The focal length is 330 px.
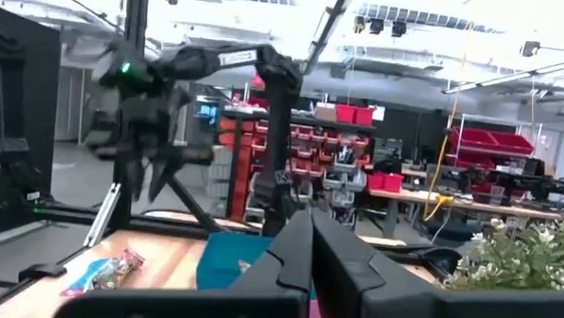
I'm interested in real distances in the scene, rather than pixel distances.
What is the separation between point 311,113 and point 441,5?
2.469 metres

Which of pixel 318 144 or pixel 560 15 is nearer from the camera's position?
pixel 318 144

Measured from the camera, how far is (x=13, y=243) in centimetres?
224.4

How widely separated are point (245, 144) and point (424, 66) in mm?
3100

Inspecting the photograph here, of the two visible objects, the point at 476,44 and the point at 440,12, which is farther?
the point at 476,44

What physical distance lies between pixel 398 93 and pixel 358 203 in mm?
2671

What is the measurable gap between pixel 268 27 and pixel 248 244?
4134 mm

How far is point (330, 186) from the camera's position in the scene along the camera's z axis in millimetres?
2332

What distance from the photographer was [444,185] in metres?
3.006

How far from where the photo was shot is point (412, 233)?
116.13 inches

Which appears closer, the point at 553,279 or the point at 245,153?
the point at 553,279

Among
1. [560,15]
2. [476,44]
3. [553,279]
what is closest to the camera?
[553,279]

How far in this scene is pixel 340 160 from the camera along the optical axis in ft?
7.695

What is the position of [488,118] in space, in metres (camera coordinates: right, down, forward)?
(2.884, -0.557, 4.541)

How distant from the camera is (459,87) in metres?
4.553

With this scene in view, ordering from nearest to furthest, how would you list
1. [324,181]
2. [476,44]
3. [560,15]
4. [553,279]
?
[553,279] → [324,181] → [560,15] → [476,44]

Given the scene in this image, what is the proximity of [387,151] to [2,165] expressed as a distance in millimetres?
4293

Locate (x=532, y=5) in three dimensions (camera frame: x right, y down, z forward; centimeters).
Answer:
(272.8, -166.7, 357.4)

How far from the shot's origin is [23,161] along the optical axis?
0.711m

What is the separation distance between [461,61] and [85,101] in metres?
5.075

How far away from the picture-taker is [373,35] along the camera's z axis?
4.404 meters

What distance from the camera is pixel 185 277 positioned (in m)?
0.556

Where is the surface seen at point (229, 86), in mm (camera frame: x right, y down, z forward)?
(-659, -911, 4117)
